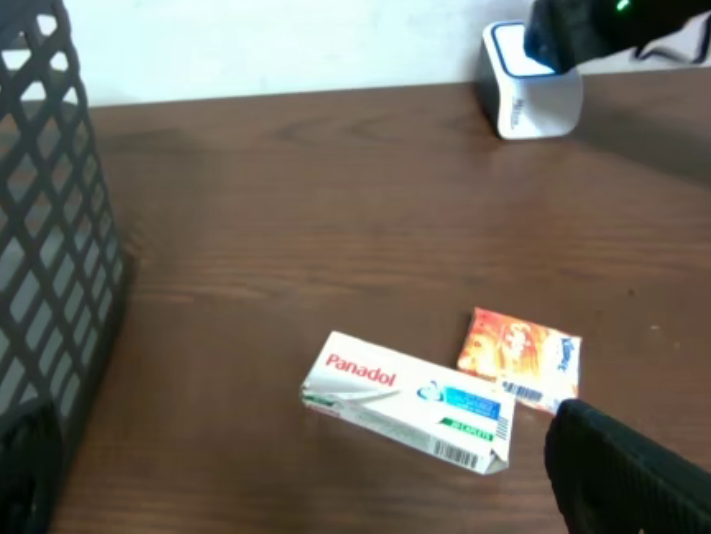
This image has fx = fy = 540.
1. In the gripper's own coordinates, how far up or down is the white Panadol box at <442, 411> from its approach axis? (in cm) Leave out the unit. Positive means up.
-16.7
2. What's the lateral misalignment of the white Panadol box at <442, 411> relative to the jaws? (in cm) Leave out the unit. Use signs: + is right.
+8.6
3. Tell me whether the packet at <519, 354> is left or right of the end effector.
right
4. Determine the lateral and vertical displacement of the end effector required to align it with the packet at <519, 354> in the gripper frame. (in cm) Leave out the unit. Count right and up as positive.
[+14.2, -14.9]
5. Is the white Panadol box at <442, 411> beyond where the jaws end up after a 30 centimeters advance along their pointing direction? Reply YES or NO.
NO
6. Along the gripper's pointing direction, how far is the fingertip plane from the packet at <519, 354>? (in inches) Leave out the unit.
8.3
